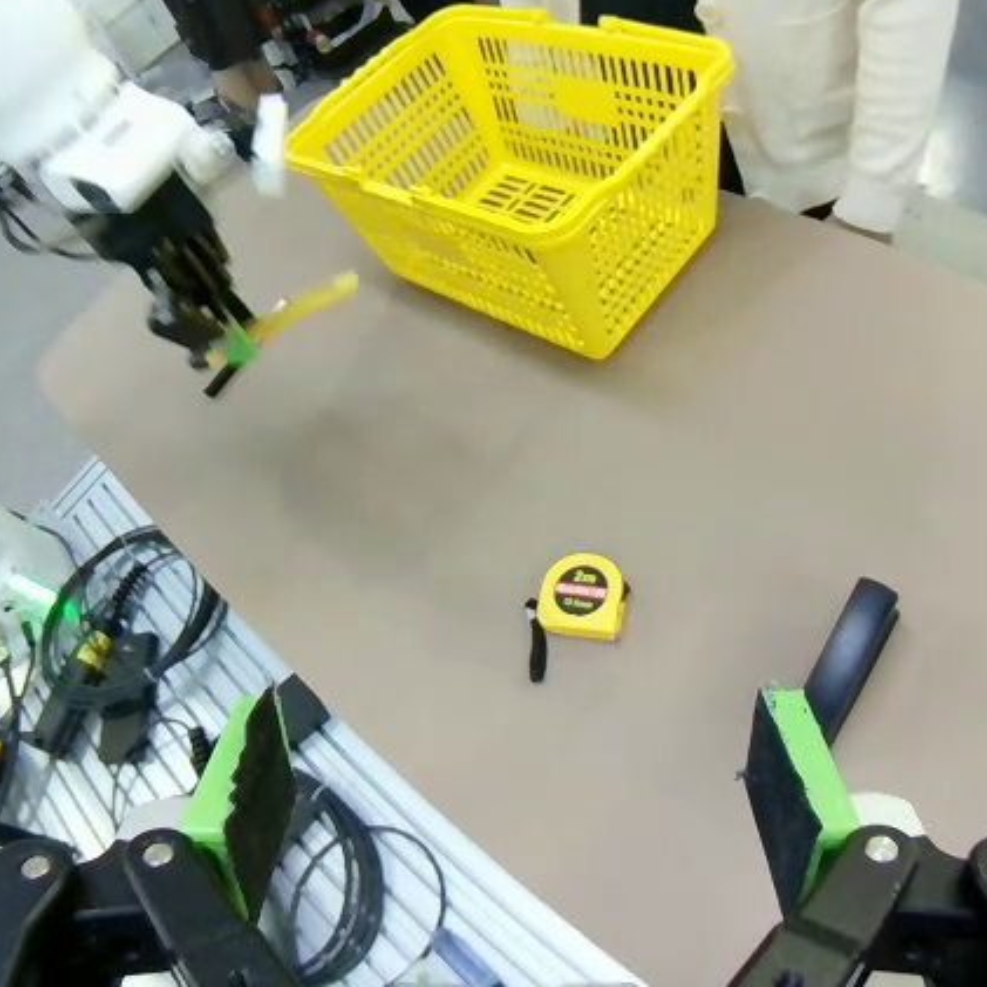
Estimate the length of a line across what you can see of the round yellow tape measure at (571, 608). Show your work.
True size ≈ 7.4 cm
Edge pixels: (533, 630), (623, 579)
Size in the image = √((623 − 533)² + (630 − 579)²) = 103 px
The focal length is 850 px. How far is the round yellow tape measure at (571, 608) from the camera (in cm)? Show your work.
Distance = focal length × true size / size in the image = 850 × 7.4 / 103 = 61.1 cm
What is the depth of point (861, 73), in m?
0.663
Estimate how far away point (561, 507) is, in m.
0.655
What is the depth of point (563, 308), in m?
0.645
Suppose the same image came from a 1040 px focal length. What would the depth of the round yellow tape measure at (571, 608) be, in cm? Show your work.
Distance = focal length × true size / size in the image = 1040 × 7.4 / 103 = 74.7 cm
